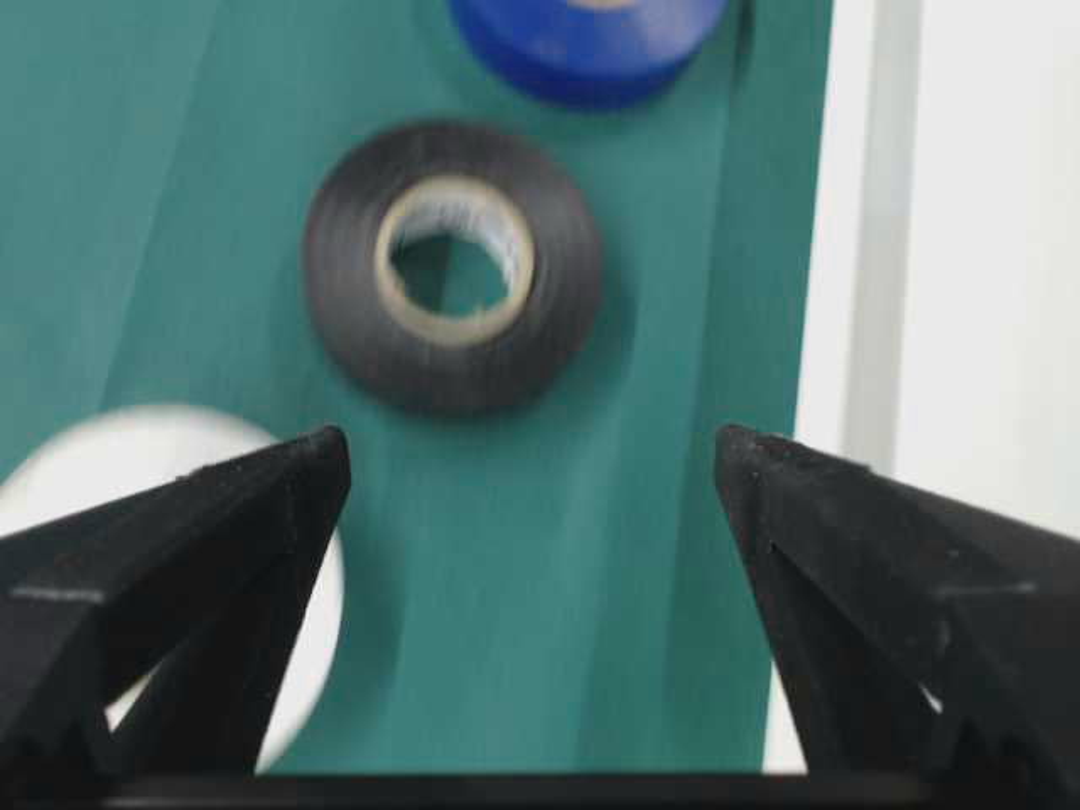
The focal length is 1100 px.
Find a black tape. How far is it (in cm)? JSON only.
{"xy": [414, 372], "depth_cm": 24.9}
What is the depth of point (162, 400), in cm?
25.5
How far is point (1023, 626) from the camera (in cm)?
8.1
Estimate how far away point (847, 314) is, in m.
0.24
